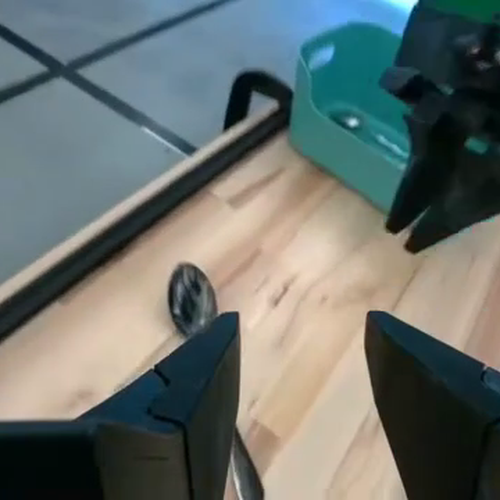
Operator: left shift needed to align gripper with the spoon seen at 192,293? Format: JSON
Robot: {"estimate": true}
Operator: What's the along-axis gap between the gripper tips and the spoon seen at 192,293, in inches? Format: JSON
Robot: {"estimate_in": 10.3}
